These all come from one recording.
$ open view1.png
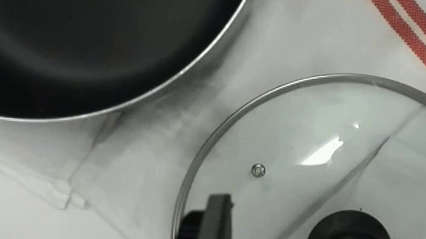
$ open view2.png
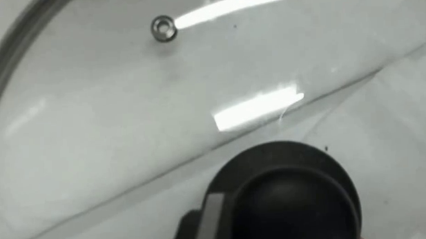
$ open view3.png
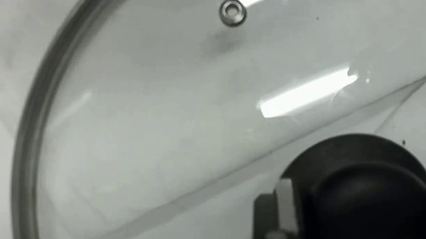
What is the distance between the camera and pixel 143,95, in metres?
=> 0.216 metres
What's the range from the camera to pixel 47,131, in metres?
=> 0.217 metres
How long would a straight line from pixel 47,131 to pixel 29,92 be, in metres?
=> 0.018 metres
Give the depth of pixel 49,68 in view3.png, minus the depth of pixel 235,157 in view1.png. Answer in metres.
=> -0.171 metres
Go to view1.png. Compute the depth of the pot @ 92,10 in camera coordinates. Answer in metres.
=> 0.384 metres
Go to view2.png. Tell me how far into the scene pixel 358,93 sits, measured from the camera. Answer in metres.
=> 0.221 metres
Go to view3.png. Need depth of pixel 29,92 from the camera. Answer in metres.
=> 0.208 metres
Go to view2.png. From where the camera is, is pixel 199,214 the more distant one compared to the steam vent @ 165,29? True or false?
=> False
